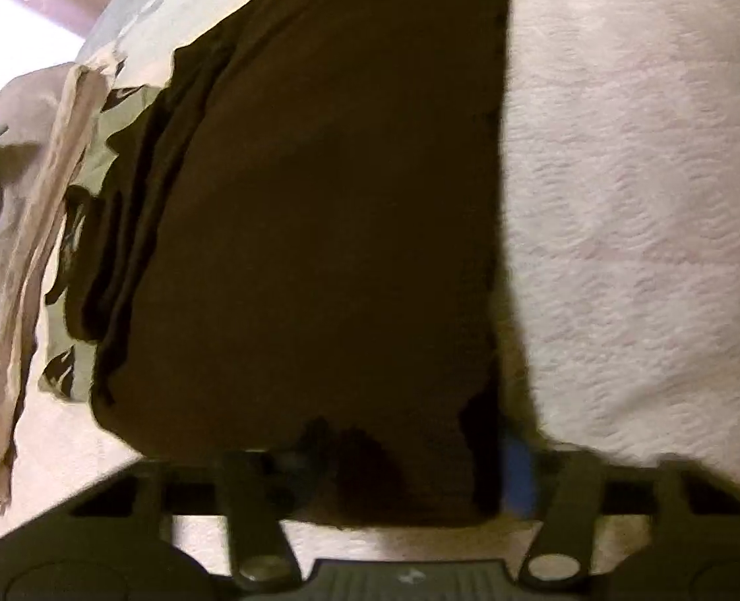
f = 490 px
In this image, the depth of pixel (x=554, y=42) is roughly 7.1 in.
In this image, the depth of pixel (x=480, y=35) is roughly 7.9 in.
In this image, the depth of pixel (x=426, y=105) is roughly 7.7 in.
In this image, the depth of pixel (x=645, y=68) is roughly 5.9 in.
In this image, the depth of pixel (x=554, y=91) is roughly 6.8 in.
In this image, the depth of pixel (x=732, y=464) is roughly 4.0 in.
